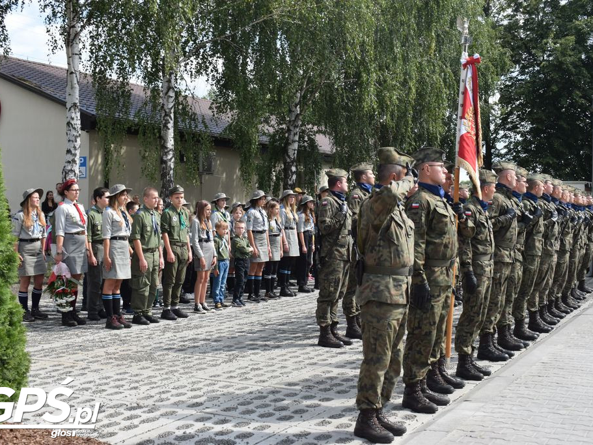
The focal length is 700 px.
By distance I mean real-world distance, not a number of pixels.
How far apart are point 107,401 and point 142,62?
1128cm

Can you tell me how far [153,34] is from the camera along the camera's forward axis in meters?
15.0

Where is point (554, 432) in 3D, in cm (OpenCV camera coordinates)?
(194, 158, 524)

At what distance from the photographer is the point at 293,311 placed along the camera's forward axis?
12087 mm

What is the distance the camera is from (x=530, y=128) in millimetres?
35779

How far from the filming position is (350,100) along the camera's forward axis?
806 inches

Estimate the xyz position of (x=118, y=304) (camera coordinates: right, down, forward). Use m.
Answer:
(-2.60, 1.20, 10.25)

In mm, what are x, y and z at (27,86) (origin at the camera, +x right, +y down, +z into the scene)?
(-8120, -4110, 21182)

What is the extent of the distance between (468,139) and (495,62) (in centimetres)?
2599

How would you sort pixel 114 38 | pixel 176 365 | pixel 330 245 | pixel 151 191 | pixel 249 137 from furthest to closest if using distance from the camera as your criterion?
pixel 249 137
pixel 114 38
pixel 151 191
pixel 330 245
pixel 176 365

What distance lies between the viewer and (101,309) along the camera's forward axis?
1111 cm

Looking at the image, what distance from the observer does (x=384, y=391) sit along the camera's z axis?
558 cm

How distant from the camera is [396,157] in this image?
5601mm

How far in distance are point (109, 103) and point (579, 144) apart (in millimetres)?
25020

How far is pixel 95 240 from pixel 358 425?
677cm

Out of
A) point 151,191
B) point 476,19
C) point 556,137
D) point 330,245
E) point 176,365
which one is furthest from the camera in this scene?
point 556,137

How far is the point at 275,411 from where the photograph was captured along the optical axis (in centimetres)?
581

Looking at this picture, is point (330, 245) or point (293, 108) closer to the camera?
point (330, 245)

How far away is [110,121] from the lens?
17.2 metres

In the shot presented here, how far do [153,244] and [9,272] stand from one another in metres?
5.76

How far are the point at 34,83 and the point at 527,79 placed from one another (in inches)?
947

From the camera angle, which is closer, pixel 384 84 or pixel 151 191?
pixel 151 191

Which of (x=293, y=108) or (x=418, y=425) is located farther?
(x=293, y=108)
